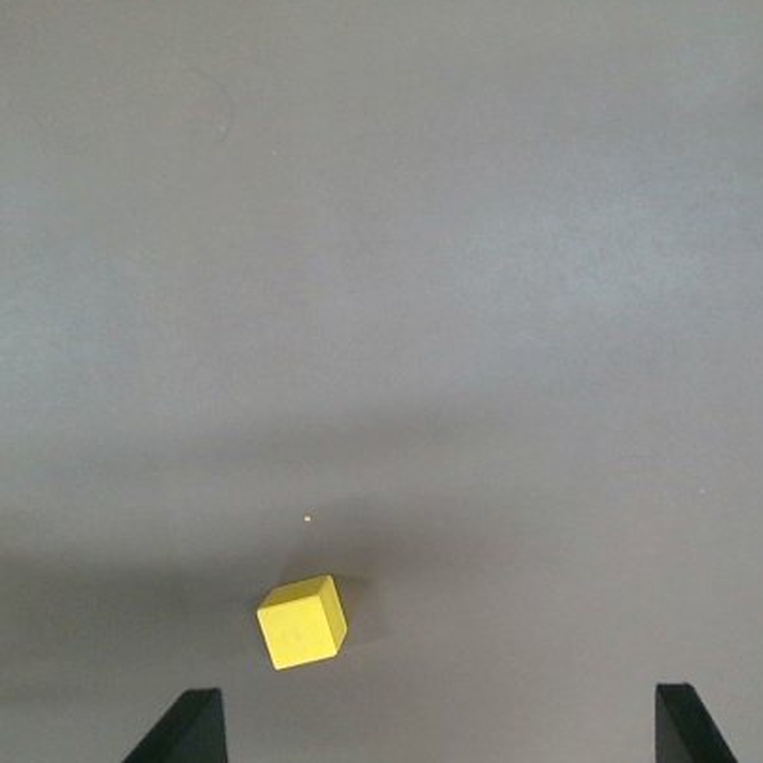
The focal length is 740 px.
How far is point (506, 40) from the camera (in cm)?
52.3
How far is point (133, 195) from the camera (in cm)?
54.1
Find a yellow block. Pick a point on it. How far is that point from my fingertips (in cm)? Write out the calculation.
Where the fingertips would meet: pixel (441, 699), depth ≈ 16.4 cm
Yellow block: pixel (301, 618), depth ≈ 53.1 cm
Ahead = object depth − fingertip depth = 53.1 − 16.4 = 36.7 cm
Right of the fingertips ≈ -12.5 cm
Down from the fingertips ≈ 7.5 cm
Straight-line distance = √(ahead² + right² + down²) = √(36.7² + (-12.5)² + 7.5²) = 39.5 cm
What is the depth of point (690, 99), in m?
0.527
